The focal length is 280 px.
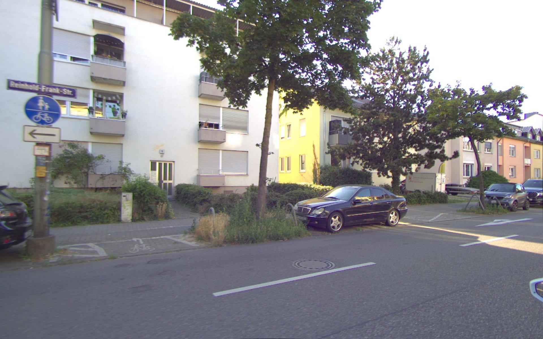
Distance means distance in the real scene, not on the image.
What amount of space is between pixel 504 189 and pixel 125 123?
21951 millimetres

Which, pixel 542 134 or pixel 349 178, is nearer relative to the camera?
pixel 349 178

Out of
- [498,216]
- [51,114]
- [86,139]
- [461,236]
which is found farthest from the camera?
[86,139]

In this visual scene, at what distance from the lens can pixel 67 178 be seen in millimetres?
14606

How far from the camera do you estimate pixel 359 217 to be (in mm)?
9067

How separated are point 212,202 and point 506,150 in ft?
159

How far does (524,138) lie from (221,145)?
1937 inches

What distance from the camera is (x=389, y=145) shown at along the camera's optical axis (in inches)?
738

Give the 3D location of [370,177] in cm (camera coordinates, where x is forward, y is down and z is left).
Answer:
(2367, 50, -820)

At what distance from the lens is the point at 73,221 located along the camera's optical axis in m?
8.77

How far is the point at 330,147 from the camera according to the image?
20526 mm

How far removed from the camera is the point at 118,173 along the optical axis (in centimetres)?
1516

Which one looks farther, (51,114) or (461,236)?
(461,236)

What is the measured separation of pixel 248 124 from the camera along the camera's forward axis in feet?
65.6

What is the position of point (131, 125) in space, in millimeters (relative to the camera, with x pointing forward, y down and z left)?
(16176, -2567, 8247)

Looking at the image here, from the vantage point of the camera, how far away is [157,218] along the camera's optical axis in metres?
9.67

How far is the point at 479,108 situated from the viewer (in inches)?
608

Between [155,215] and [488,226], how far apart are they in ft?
37.2

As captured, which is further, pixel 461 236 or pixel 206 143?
pixel 206 143

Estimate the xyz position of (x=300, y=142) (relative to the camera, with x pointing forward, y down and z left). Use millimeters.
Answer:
(25339, -2520, -2435)

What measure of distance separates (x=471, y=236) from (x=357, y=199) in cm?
312

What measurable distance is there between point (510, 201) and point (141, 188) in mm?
19022

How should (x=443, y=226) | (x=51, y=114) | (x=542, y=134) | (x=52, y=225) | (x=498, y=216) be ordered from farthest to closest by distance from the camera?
(x=542, y=134)
(x=498, y=216)
(x=443, y=226)
(x=52, y=225)
(x=51, y=114)
